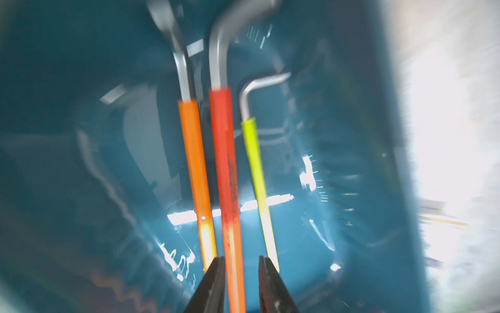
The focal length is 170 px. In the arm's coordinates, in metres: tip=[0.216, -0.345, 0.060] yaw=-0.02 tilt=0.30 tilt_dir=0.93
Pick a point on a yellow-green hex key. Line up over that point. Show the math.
Yellow-green hex key: at (257, 167)
Going straight down, the gripper lands at: (237, 221)
Offset right in the picture ≈ 0.015 m
Offset up in the picture ≈ 0.036 m
Picture right, in the arm's axes = (cos(yaw), sin(yaw)) = (cos(-0.02), sin(-0.02)) = (1.000, -0.020)
Picture up, in the arm's axes = (-sin(yaw), cos(yaw)) = (0.020, 1.000)
Move = offset right × picture right + offset up × picture up = 0.015 × (1.000, -0.020) + 0.036 × (0.020, 1.000) = (0.016, 0.036) m
New position = tip + move = (0.216, -0.345) + (0.016, 0.036) = (0.232, -0.309) m
Length of the move = √(0.016² + 0.036²) = 0.039 m
Lined up to begin with (within 0.02 m)? 0.039 ≥ 0.02, so no
